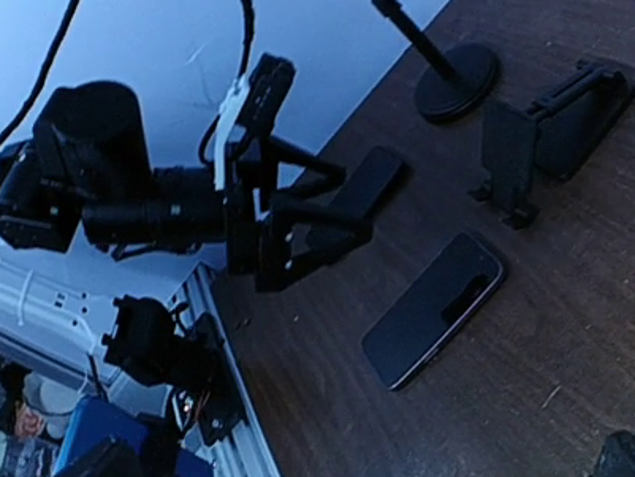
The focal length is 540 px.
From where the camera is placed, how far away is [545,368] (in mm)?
361

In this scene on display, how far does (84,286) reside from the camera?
0.792m

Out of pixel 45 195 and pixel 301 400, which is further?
pixel 301 400

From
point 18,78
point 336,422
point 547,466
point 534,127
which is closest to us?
point 547,466

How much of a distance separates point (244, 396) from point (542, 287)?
0.357 meters

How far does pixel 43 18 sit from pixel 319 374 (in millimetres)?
540

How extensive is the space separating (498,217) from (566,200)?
0.067 m

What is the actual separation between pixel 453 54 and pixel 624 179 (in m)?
0.295

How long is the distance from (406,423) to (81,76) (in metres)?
0.564

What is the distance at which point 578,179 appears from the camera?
0.413 metres

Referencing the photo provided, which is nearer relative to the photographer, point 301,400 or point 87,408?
point 87,408

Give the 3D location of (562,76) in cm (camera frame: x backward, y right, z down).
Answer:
(-47.7, 24.3, -15.8)

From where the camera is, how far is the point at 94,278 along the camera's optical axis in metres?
0.792

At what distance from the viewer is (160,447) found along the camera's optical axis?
11.26 inches

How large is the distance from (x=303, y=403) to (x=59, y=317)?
0.906 ft

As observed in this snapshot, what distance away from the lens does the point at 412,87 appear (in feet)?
2.154

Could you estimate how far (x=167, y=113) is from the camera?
0.700m

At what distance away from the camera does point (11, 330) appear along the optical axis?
75.8 centimetres

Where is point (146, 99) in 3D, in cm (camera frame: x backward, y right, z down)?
(-68.1, -23.2, -18.2)

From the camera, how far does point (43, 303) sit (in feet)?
1.747

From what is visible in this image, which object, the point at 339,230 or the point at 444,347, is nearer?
the point at 339,230

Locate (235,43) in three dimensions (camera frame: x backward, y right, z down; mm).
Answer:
(-690, -114, -261)

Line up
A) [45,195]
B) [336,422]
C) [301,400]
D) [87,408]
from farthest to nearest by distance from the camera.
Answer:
[301,400] → [336,422] → [45,195] → [87,408]
